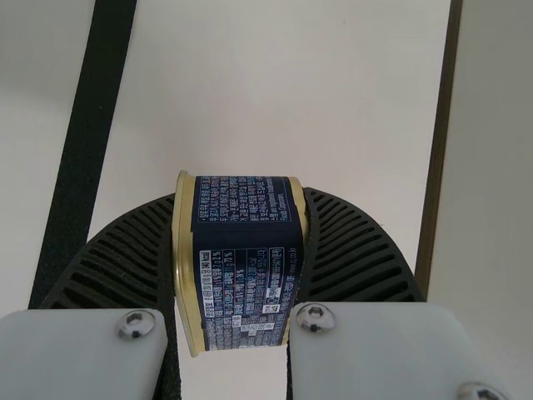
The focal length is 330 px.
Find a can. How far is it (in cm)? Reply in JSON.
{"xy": [246, 266], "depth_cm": 10.3}
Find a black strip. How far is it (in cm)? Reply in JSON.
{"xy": [95, 109], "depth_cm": 21.9}
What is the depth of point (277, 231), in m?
0.10
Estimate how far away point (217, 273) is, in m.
0.10
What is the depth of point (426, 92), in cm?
32.9
